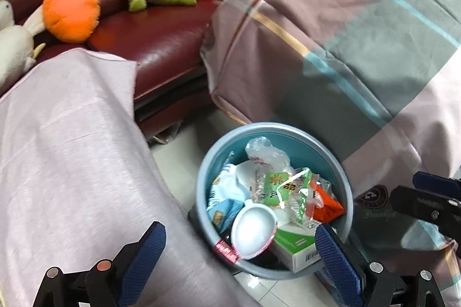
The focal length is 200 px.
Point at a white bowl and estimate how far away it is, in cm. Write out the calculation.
Location: (253, 231)
Endpoints: (233, 222), (272, 241)
Size in the image = √((272 - 233)² + (241 - 222)²) = 43 px
Actual size ≈ 5.5 cm
Distance = focal length · actual size / size in the image = 200 · 5.5 / 43 = 25.6 cm
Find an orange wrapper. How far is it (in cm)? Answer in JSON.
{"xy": [327, 207], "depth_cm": 28.9}
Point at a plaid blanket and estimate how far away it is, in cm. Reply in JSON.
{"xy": [359, 50], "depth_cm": 21.0}
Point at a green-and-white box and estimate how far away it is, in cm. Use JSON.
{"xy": [297, 247], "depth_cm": 21.7}
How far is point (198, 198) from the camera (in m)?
0.244
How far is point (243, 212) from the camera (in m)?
0.250
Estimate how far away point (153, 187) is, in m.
0.201
